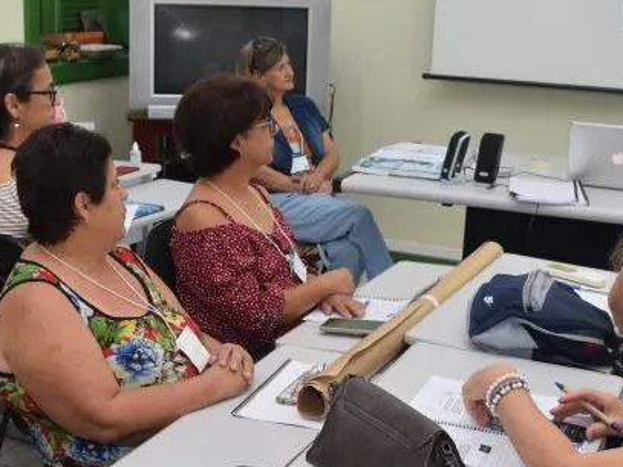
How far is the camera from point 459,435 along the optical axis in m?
2.04

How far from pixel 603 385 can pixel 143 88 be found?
361cm

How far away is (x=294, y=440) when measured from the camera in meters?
2.03

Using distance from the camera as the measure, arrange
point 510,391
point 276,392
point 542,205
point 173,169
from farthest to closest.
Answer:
point 173,169
point 542,205
point 276,392
point 510,391

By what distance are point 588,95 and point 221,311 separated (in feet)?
11.3

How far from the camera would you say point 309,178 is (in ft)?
16.3

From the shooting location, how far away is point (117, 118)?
6.05 metres

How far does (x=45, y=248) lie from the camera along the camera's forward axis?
2.27 m

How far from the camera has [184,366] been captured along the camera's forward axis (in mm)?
2324

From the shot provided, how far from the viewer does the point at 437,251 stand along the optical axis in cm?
620

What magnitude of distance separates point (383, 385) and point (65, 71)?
3.68 metres

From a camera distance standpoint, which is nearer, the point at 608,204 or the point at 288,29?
the point at 608,204

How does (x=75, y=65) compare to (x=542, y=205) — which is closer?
(x=542, y=205)

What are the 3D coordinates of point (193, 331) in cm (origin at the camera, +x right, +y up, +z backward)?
(-26, -22, -243)

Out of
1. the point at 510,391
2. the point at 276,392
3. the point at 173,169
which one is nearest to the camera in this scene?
the point at 510,391

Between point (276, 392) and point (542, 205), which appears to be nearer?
point (276, 392)

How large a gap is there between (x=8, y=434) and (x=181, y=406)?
6.03 feet

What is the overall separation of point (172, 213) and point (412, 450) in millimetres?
2330

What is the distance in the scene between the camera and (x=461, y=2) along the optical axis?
5826 millimetres

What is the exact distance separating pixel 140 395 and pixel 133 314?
0.23 metres

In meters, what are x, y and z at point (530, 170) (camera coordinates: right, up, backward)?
(0.87, 0.25, -4.49)

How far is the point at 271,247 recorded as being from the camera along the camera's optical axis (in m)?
3.01

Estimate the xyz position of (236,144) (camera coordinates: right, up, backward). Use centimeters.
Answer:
(-20, 23, -295)
